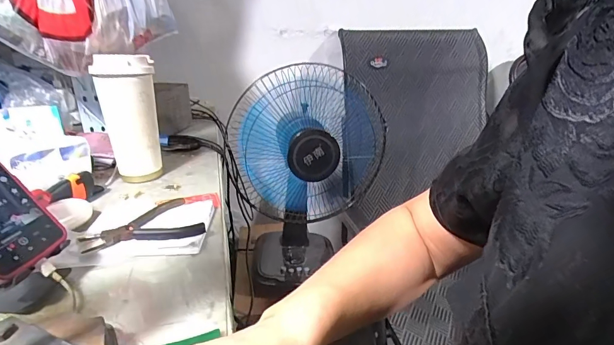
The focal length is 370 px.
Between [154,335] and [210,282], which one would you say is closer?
[154,335]

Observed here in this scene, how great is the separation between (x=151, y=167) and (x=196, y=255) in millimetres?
261

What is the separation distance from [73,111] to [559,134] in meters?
0.860

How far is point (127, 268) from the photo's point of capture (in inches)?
15.38

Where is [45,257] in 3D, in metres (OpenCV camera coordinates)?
(-0.242, 0.079, 0.346)

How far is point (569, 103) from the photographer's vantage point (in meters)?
0.196

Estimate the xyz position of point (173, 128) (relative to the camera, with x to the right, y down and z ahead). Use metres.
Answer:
(-0.305, -0.101, 0.852)

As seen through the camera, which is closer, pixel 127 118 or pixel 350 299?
pixel 350 299

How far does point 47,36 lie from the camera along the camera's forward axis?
54.5cm

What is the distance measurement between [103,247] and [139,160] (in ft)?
0.707

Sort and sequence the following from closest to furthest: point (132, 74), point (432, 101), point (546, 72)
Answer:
point (546, 72) → point (132, 74) → point (432, 101)

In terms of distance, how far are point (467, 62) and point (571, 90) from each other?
3.603ft

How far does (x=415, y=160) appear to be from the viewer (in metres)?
1.161

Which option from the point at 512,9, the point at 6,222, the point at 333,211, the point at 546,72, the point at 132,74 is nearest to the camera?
the point at 546,72

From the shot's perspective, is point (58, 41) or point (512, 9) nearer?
point (58, 41)

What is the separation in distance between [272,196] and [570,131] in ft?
2.164

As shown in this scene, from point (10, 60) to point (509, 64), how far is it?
151.2 cm

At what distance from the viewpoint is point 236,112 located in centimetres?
74.2

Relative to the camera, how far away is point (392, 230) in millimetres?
359

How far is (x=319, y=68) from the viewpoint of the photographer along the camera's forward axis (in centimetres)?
74.7

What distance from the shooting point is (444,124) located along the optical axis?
1.174 metres

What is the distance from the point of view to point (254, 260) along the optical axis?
3.255ft

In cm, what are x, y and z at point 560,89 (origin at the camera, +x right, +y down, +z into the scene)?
(13.5, -4.5, 19.9)
